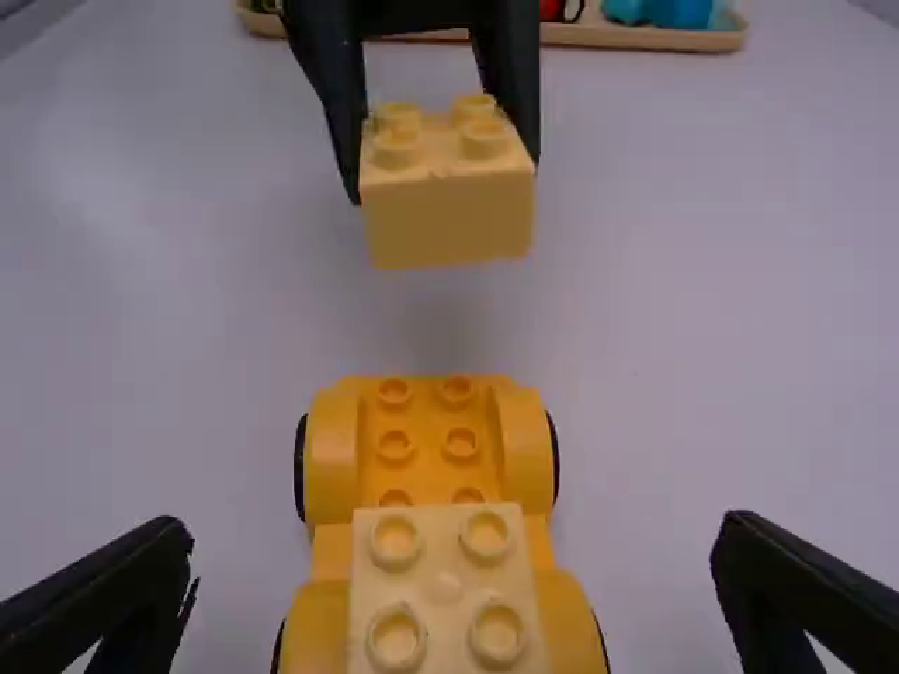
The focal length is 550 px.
Find the true width of the yellow block at (444, 181). [millimetres] No need to be exact. To fit around the yellow block at (444, 181), the fingers should spread 31 millimeters.
I'd like the distance from the camera to the yellow block at (444, 181). [millimetres] No need to be exact. The camera sees the yellow block at (444, 181) at a depth of 97 millimeters.
